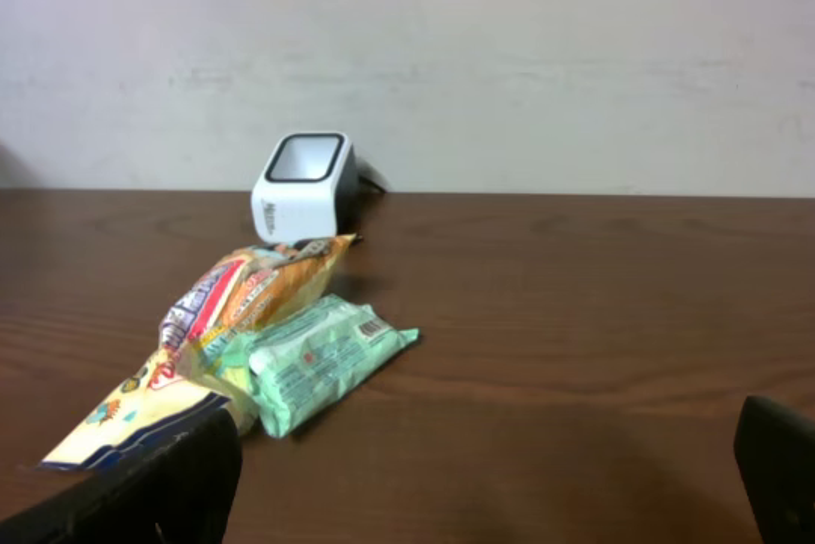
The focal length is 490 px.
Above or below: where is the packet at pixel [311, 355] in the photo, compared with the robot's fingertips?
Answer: Above.
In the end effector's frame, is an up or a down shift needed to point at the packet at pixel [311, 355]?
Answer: Down.
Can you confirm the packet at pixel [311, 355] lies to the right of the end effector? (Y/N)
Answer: N.
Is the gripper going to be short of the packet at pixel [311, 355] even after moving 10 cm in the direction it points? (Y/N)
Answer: Y.
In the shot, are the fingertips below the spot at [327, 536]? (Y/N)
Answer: N.
